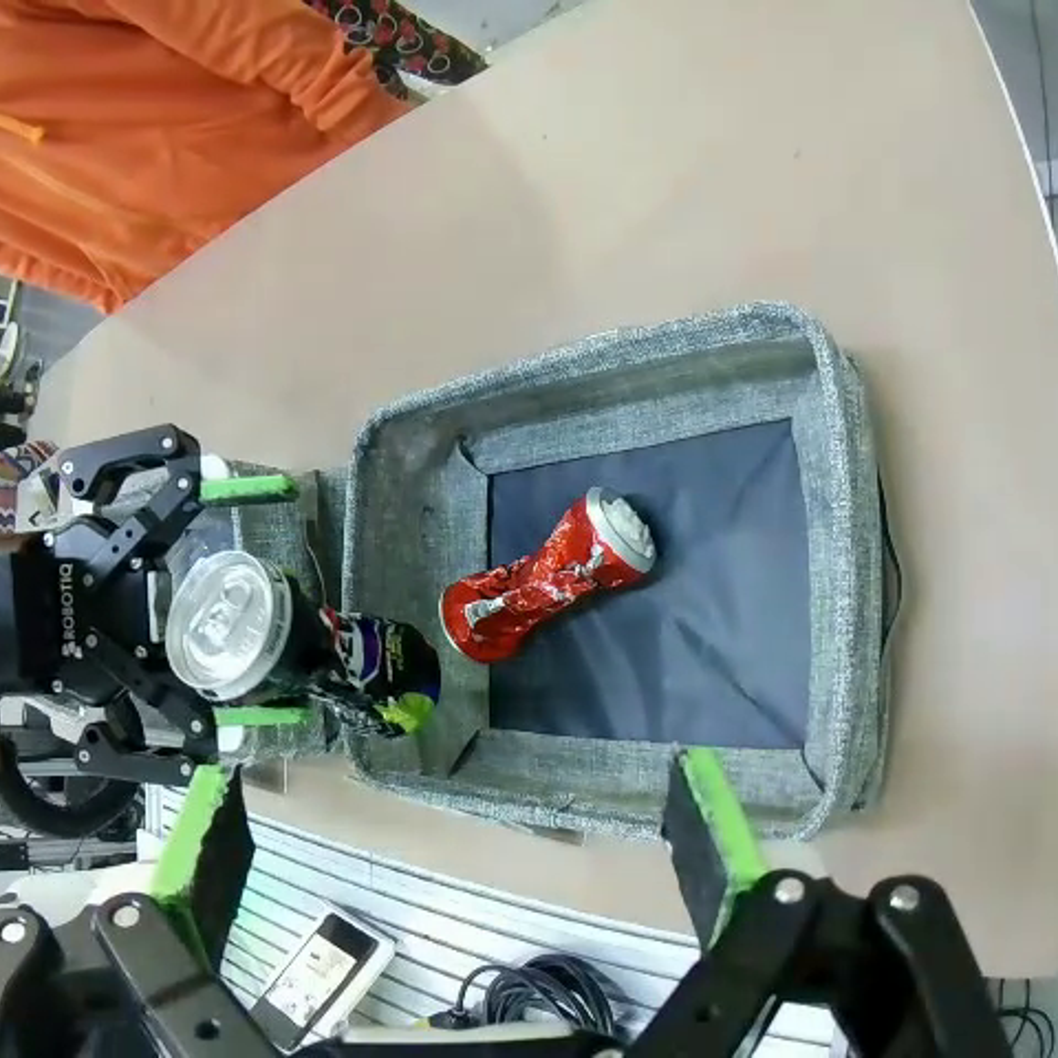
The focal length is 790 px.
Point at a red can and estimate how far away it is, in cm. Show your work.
Position in the image: (541, 583)
Edge pixels: (454, 644), (641, 518)
Size in the image = sqrt((641 - 454)**2 + (644 - 518)**2) = 225 px
Physical size ~ 12.7 cm
Depth = focal length * physical size / size in the image = 790 * 12.7 / 225 = 44.6 cm
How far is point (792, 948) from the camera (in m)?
0.084
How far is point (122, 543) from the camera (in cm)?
31.4
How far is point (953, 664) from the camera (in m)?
0.304
